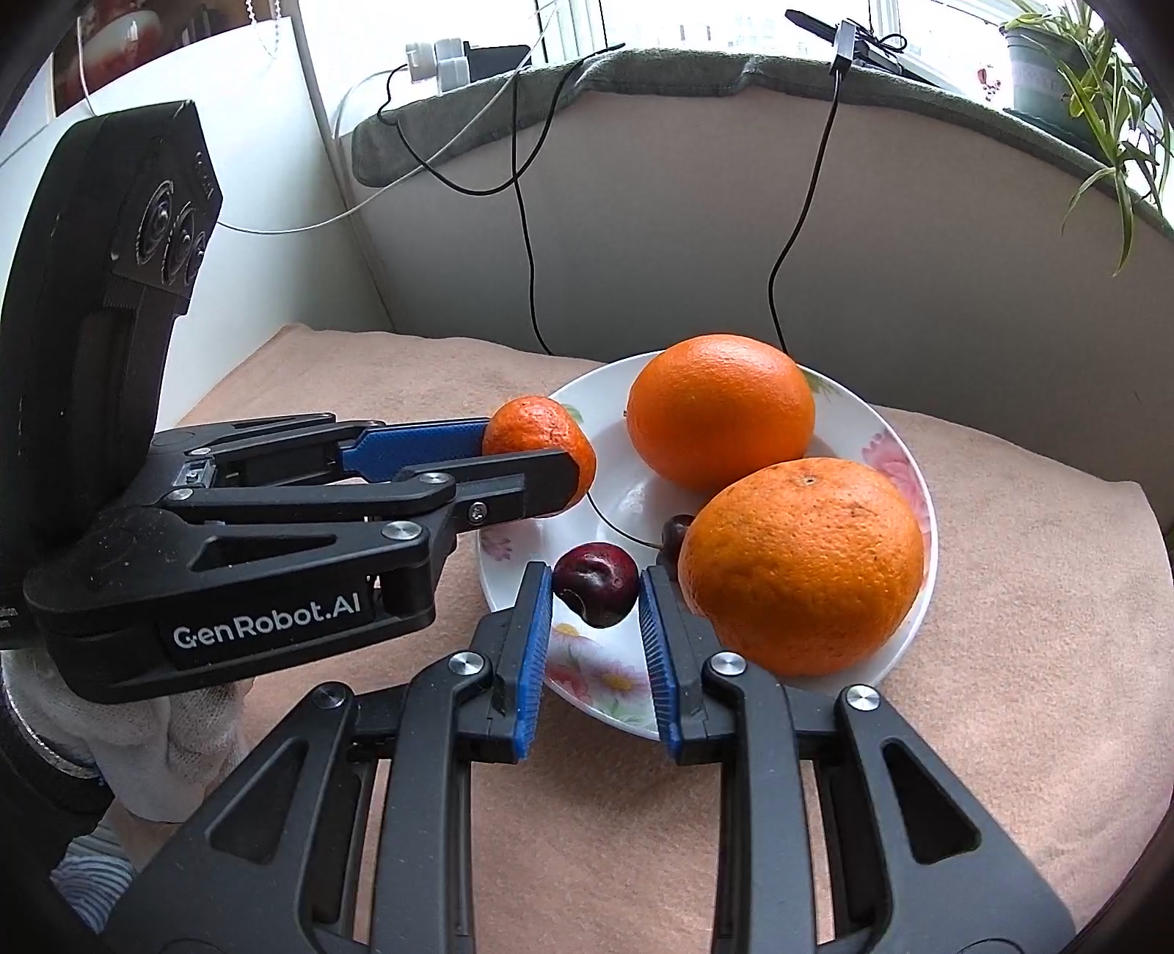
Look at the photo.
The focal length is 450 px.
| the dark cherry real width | 23 mm. |
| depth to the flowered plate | 153 mm. |
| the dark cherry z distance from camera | 113 mm. |
